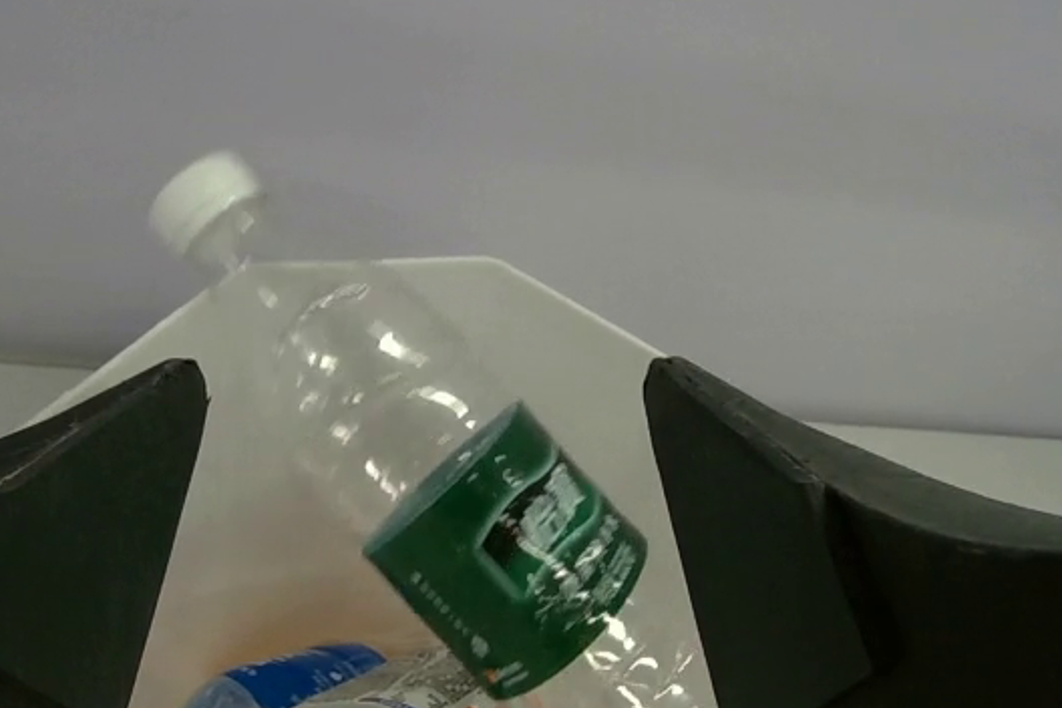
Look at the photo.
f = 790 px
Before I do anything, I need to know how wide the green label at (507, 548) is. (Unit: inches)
2.3
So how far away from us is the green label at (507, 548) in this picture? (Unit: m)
0.206
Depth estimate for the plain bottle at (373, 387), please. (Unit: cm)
29.1
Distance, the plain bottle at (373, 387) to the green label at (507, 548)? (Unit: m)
0.100
